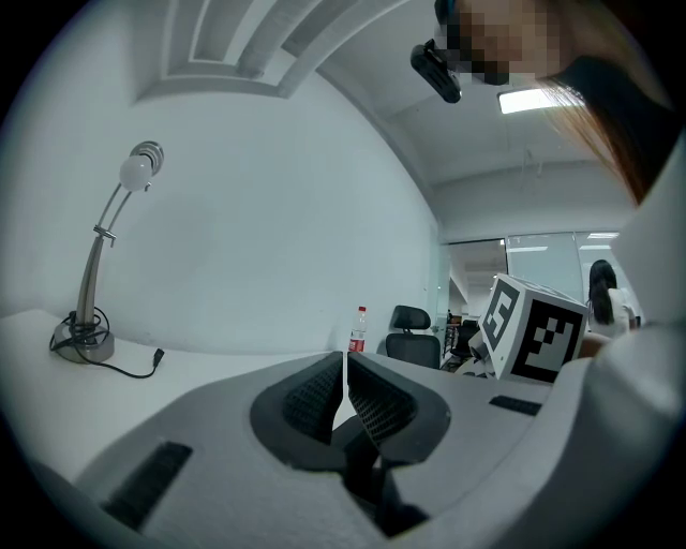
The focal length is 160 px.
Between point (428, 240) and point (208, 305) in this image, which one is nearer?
point (208, 305)

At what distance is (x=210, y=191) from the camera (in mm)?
388

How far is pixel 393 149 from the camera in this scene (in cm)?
164.9

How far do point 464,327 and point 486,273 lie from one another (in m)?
2.396

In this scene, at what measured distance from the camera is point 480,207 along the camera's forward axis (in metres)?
2.033

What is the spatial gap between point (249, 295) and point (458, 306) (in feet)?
23.501

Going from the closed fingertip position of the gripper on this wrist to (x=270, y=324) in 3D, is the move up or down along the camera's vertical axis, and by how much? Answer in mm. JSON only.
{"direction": "down", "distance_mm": 124}

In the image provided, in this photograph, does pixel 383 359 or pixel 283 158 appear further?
pixel 283 158

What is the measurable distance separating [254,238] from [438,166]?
3028 mm

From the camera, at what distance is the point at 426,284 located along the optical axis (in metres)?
1.682

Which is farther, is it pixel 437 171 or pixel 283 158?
pixel 437 171

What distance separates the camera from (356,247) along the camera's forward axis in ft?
2.815

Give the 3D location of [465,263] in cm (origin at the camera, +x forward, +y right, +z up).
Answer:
(450.9, 395.0, 35.0)

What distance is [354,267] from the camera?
33.18 inches

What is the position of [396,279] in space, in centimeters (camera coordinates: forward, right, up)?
(117.0, 39.0, -4.0)

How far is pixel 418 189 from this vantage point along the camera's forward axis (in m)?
1.699

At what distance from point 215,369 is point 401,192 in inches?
64.52

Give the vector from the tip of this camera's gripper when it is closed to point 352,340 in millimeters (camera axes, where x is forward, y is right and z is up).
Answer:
(548, 28, -230)

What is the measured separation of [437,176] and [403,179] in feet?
5.422

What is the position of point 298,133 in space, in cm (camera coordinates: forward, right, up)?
(60.1, -21.1, 65.8)

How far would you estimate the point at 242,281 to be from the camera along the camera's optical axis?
1.537ft

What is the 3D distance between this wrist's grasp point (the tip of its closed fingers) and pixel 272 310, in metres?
0.503

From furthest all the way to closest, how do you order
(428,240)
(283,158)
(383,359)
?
(428,240), (283,158), (383,359)

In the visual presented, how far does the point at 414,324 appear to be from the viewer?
118.3 cm

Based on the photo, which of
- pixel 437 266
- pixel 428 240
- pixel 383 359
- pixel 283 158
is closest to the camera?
pixel 383 359

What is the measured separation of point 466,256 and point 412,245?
4168 mm

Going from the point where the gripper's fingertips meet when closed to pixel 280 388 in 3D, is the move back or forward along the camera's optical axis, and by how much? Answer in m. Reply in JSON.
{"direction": "back", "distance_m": 0.053}
